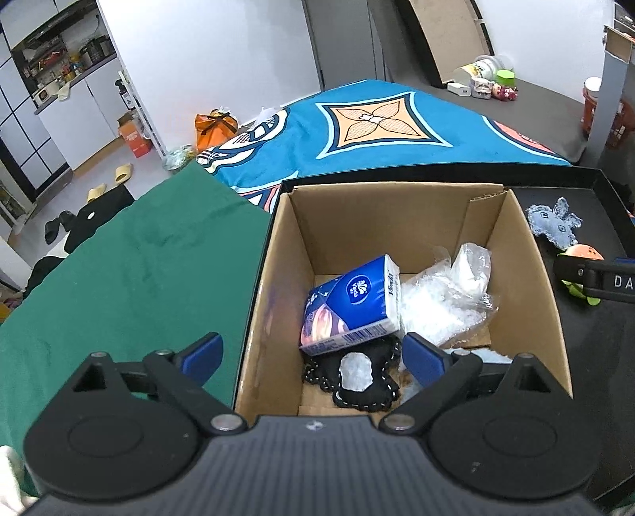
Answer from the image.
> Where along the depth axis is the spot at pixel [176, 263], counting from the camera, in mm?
The spot at pixel [176, 263] sits about 339 millimetres away.
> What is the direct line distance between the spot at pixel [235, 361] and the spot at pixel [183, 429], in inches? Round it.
About 8 inches.
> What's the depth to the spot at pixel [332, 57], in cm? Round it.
127 centimetres, roughly.
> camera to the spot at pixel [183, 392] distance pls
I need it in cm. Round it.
7 centimetres, roughly.
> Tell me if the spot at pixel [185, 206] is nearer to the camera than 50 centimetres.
yep
